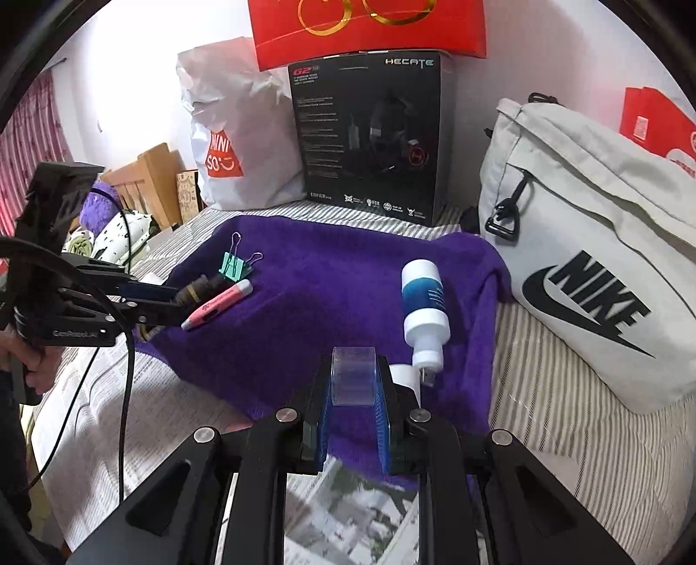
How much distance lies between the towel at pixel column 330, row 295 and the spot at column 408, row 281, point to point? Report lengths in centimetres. approx. 8.0 centimetres
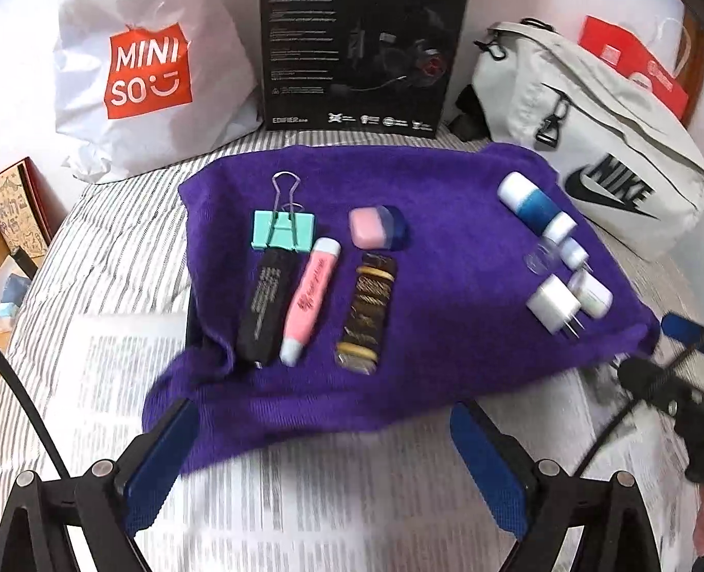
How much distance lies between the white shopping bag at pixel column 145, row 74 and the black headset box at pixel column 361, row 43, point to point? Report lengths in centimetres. approx. 21.0 centimetres
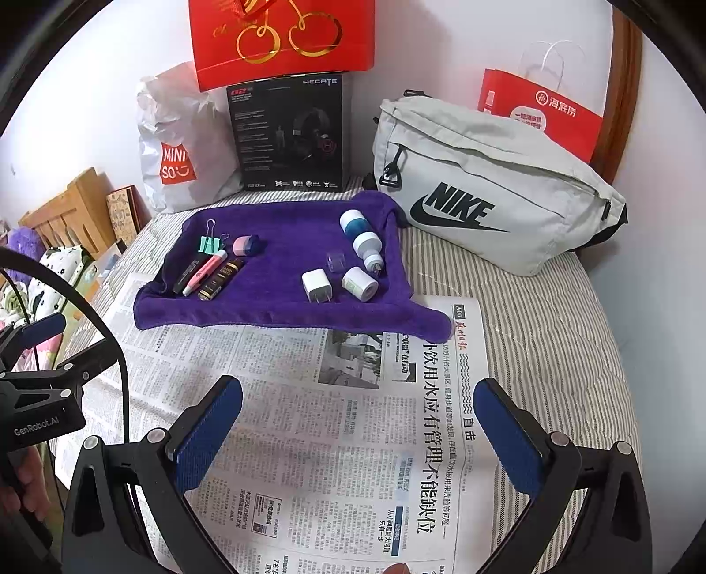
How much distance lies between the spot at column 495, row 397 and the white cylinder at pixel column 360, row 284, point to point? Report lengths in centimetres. approx. 22.4 centimetres
